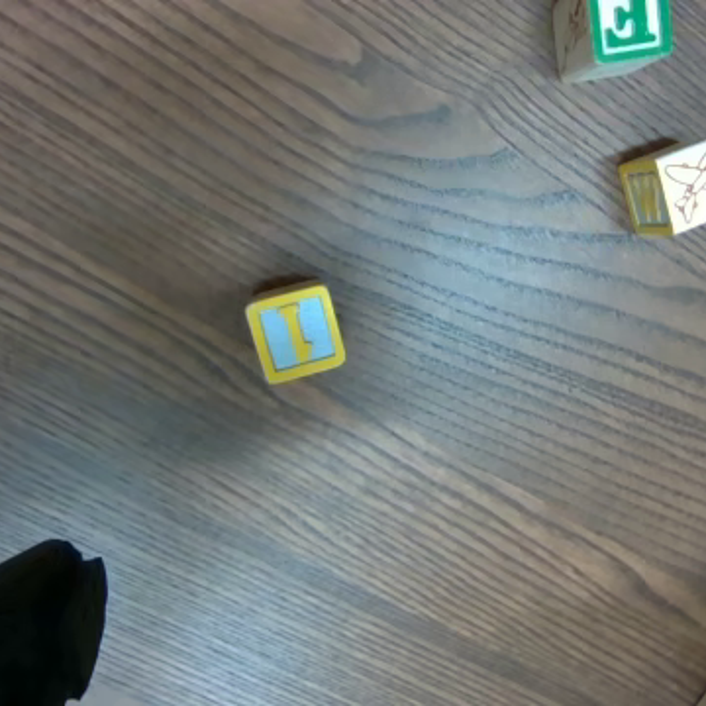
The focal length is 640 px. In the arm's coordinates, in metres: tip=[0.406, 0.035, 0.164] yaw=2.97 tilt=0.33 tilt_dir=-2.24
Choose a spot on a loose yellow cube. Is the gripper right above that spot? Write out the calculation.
Loose yellow cube: pixel (295, 332)
Going straight down, the gripper lands at: (327, 369)
Gap right in the picture: about -0.014 m
Gap up in the picture: about 0.020 m
Picture right, in the arm's axes = (cos(yaw), sin(yaw)) = (cos(2.97), sin(2.97)) = (-0.985, 0.171)
Picture up, in the arm's axes = (-sin(yaw), cos(yaw)) = (-0.171, -0.985)
Move = gap right * picture right + gap up * picture up = -0.014 * (-0.985, 0.171) + 0.020 * (-0.171, -0.985) = (0.010, -0.022) m
Target = tip + move = (0.406, 0.035) + (0.010, -0.022) = (0.416, 0.013) m
Distance to move = sqrt(0.010^2 + (-0.022)^2) = 0.024 m
Lined up (within 0.02 m)? 0.024 >= 0.02, so no
